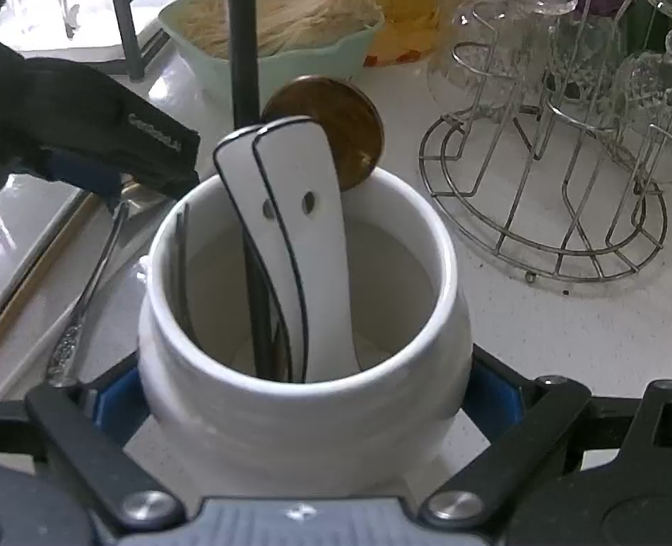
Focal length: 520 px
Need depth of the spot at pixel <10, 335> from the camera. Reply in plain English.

Approximately 23.7 cm.

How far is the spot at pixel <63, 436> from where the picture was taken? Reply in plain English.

About 7.2 cm from the camera.

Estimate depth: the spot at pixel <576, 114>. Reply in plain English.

The camera is 31.5 cm from the spot at pixel <576, 114>.

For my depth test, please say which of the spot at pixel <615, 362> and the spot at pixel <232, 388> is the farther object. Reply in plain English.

The spot at pixel <615, 362>.

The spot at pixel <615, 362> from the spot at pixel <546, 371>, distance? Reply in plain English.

It comes to 4.1 cm.

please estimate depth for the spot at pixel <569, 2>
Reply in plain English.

23.2 cm or so.

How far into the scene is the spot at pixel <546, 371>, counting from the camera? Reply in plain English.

I'd say 23.6 cm.

